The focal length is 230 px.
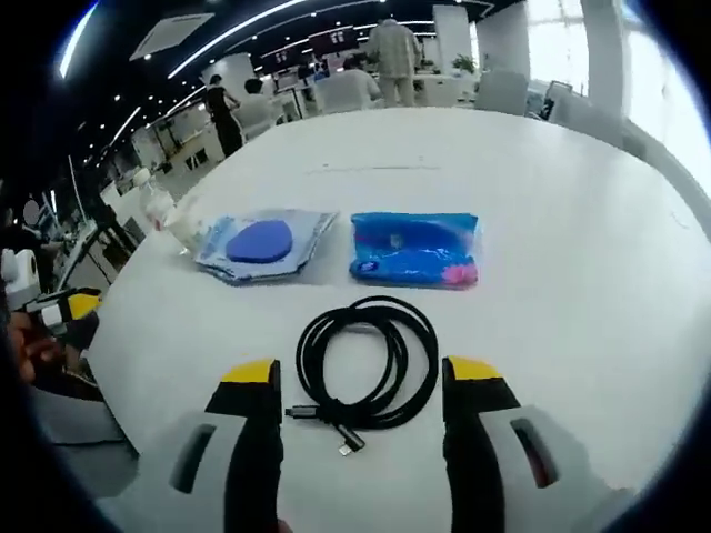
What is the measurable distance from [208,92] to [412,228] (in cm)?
365.2

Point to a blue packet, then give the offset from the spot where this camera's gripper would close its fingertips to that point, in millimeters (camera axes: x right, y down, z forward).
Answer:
(414, 247), offset (44, -71, 105)

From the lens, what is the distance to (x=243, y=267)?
278 millimetres

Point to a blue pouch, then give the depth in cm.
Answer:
[261, 242], 29.0 cm

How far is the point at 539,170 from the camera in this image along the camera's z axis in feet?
1.139

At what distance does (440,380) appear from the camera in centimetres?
15.8

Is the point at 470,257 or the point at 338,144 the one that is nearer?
the point at 470,257

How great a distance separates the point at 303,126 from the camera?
2.620 feet

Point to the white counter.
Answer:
(579,278)

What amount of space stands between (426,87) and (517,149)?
8.275 ft

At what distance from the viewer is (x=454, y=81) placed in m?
2.017

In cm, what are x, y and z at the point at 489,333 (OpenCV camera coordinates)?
(11.2, 6.2, 17.4)

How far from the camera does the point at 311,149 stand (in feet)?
1.820

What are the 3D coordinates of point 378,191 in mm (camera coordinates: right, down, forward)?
(29, -110, 353)

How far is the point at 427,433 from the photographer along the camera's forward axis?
0.430 feet

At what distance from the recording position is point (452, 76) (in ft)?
6.765

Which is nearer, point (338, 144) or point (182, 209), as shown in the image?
point (182, 209)

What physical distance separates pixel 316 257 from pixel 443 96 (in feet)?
9.635

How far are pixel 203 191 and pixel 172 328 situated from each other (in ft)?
1.531

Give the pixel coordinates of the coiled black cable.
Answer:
(363, 360)

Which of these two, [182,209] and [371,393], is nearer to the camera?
[371,393]
